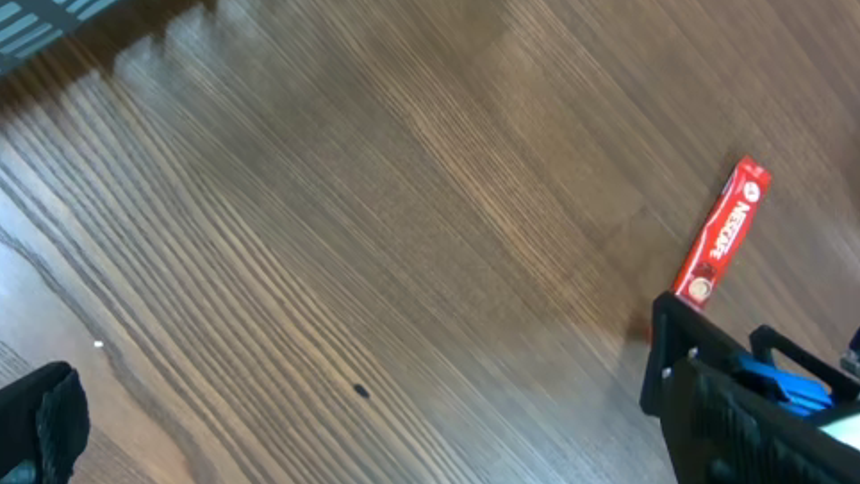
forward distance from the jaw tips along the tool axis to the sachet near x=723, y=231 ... 30.4 cm.
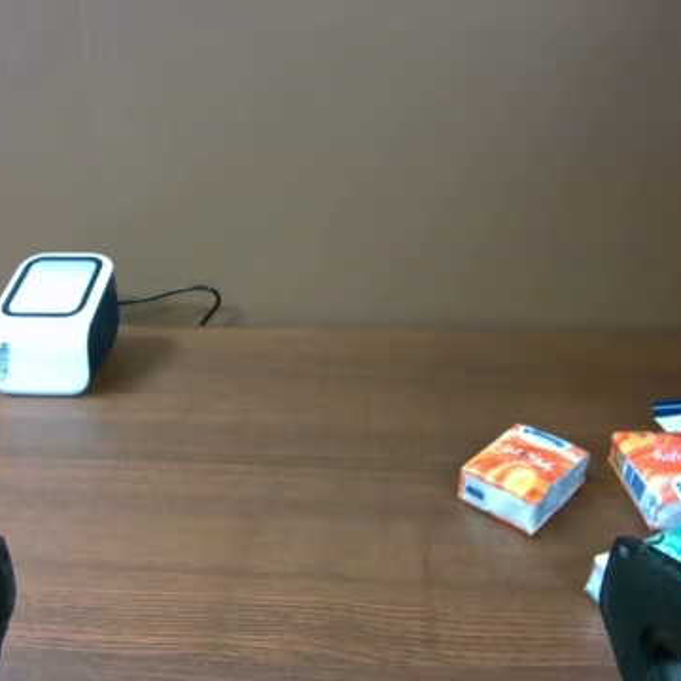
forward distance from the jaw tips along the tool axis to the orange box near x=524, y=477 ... 22.8 cm.
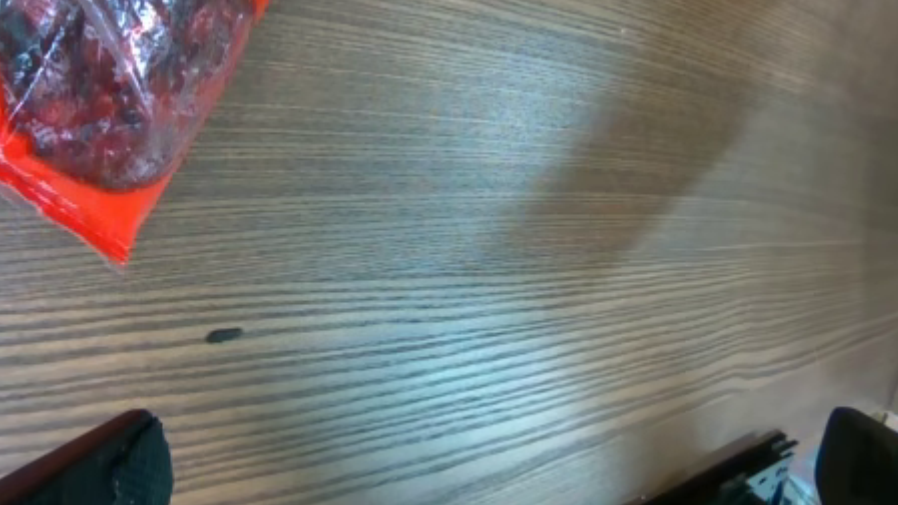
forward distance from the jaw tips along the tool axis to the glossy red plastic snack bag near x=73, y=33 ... 7.9 cm.
